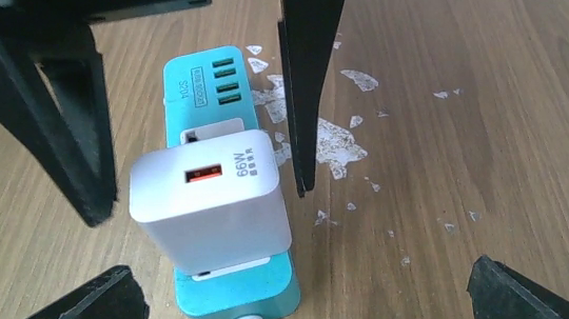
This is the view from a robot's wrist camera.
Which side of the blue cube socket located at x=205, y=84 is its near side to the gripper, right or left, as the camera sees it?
Right.
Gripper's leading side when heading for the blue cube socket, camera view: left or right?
Left.
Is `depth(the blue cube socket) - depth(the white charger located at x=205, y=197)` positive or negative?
Positive.
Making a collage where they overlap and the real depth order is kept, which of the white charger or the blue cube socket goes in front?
The white charger.
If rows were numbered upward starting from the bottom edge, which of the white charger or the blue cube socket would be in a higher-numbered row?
The blue cube socket.
